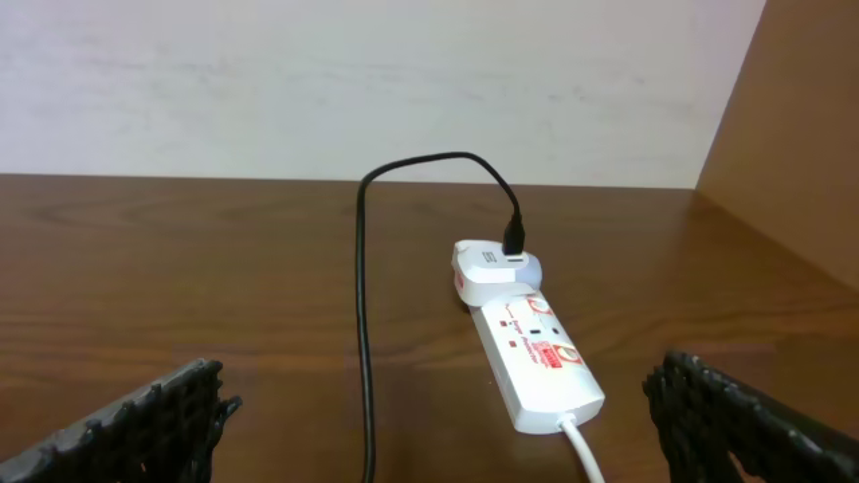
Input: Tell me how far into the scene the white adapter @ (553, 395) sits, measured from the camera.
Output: 28 cm
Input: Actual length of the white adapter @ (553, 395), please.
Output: 15 cm
